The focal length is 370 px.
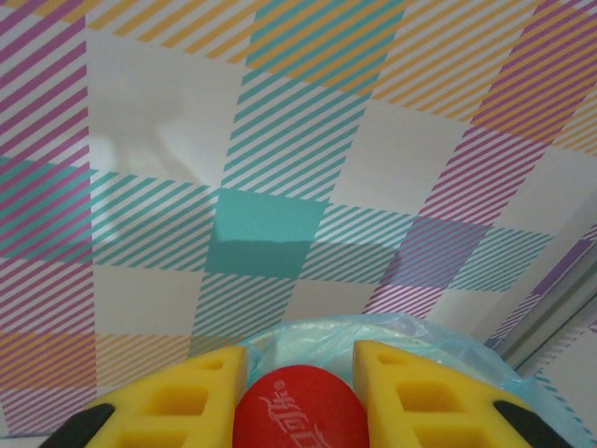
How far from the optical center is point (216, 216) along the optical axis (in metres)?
0.286

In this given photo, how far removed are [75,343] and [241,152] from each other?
24.7 centimetres

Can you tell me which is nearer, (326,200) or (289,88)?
(289,88)

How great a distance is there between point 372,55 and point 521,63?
0.113 metres

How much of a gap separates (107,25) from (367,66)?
154 millimetres

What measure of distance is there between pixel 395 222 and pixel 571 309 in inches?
10.81

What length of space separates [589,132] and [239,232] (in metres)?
0.306

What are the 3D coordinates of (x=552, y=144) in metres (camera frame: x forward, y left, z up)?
(0.307, -0.219, 0.069)

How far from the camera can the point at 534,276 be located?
424 millimetres

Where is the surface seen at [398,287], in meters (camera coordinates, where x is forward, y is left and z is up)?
(0.385, -0.110, -0.065)

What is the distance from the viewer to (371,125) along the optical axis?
0.867 ft

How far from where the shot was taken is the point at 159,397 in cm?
7.1

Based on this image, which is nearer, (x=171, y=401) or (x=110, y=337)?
(x=171, y=401)

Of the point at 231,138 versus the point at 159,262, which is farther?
the point at 159,262

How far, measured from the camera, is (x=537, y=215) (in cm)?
35.9

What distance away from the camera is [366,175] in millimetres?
289

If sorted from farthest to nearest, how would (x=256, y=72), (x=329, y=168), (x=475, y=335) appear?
(x=475, y=335) > (x=329, y=168) > (x=256, y=72)

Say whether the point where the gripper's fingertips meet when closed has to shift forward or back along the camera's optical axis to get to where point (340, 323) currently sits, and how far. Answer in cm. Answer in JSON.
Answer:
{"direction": "forward", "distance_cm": 15.7}

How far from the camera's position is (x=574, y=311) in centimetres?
42.8

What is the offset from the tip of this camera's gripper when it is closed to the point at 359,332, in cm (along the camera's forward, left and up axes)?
(16.1, -4.4, -3.9)

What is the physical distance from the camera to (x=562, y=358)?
45.5 centimetres

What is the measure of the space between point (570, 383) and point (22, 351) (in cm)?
60.1

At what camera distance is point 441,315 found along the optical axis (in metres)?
0.436

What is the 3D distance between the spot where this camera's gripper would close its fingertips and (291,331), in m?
0.148

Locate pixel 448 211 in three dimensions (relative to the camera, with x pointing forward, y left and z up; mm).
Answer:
(332, -140, 13)

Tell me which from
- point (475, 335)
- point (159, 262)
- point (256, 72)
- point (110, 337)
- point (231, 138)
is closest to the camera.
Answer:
point (256, 72)

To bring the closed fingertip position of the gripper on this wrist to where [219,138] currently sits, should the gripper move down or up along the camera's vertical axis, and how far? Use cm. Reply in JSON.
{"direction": "up", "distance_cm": 9.4}
